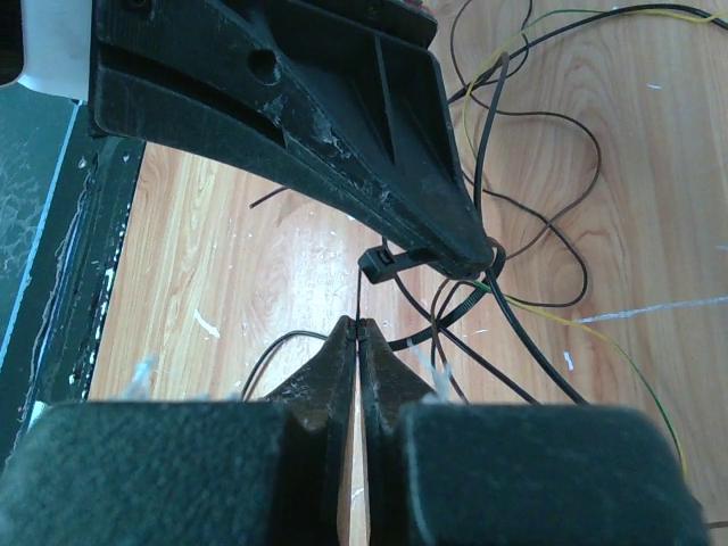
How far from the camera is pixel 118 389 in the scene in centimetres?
34.2

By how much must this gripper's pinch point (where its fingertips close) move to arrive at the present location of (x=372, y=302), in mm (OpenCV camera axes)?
(14, 1, 132)

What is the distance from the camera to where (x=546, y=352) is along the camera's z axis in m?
0.233

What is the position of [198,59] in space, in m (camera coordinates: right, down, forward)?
(-0.039, -0.050, 0.105)

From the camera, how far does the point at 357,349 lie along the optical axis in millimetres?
115

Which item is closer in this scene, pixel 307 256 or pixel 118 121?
pixel 118 121

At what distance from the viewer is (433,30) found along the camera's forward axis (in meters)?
0.149

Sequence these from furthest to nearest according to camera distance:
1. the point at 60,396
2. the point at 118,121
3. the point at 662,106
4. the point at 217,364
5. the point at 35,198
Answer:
1. the point at 35,198
2. the point at 60,396
3. the point at 217,364
4. the point at 662,106
5. the point at 118,121

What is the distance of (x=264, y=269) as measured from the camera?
321 mm

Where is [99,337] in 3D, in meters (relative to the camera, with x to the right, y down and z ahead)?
(-0.222, 0.057, 0.373)

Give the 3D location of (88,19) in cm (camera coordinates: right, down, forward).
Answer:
(-6.2, -5.7, 10.0)

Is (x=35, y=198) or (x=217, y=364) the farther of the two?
(x=35, y=198)

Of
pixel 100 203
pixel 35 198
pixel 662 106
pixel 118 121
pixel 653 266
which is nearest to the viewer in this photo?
pixel 118 121

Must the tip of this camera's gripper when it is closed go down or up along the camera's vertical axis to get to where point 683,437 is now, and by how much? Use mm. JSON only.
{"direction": "down", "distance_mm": 57}

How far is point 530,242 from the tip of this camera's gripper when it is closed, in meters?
0.151

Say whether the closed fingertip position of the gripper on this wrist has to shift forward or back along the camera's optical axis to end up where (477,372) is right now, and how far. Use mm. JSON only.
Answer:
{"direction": "forward", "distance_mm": 95}

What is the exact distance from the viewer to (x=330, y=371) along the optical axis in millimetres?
96

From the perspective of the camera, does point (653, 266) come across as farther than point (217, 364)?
No

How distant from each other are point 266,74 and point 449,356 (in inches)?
7.39

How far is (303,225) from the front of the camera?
0.320 m

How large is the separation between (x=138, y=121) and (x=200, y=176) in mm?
278

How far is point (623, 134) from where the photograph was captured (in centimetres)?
25.0

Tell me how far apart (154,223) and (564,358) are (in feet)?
1.104

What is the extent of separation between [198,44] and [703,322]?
0.794 feet

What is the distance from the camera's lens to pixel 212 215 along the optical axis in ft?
1.178

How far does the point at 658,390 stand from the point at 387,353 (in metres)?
0.172

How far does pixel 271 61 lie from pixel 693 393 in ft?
0.748
